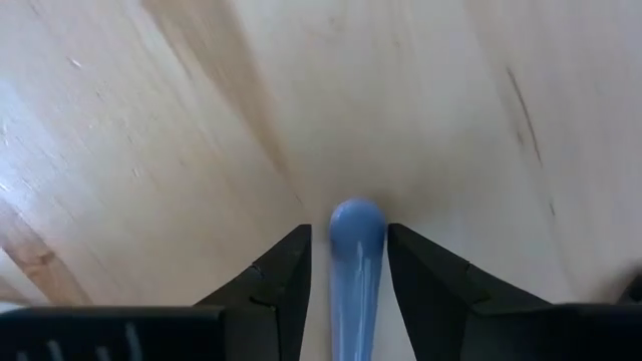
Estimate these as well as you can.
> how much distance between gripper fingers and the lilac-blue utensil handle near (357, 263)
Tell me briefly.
Straight-line range from the fingertips to the lilac-blue utensil handle near (357, 263): 10 mm.
